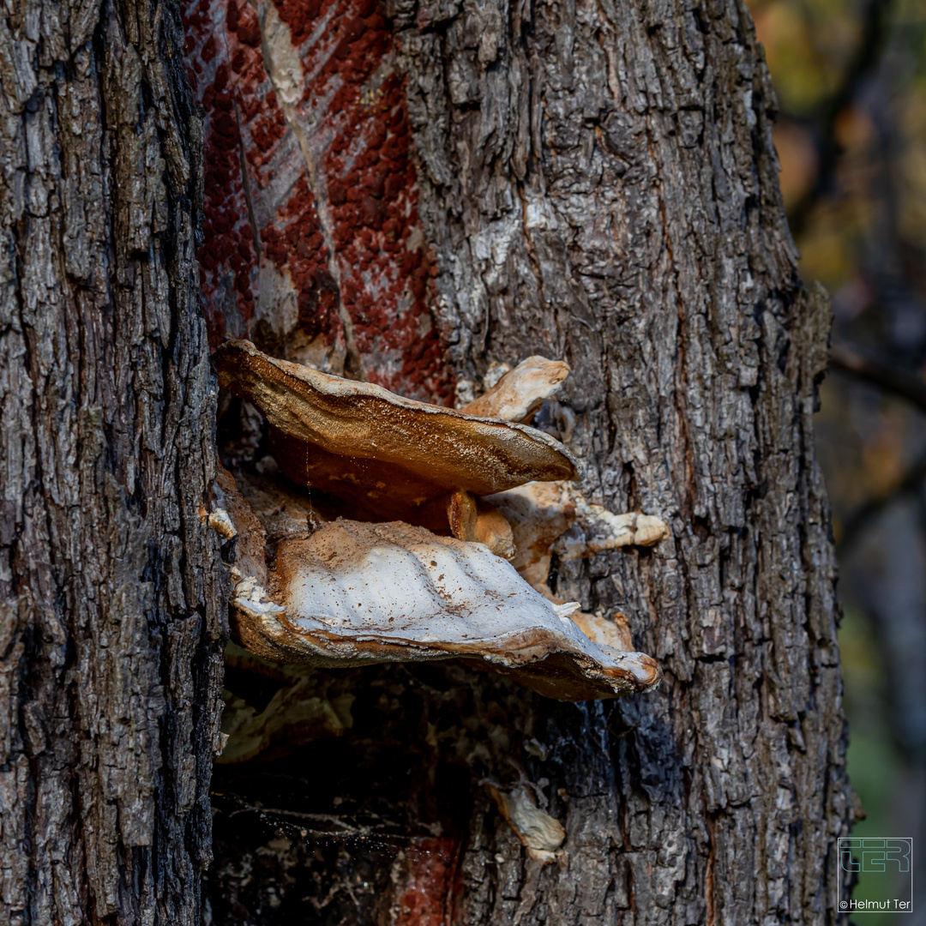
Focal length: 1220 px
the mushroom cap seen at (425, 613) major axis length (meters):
0.14
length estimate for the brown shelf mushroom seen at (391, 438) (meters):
0.13
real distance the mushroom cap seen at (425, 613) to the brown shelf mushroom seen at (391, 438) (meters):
0.06
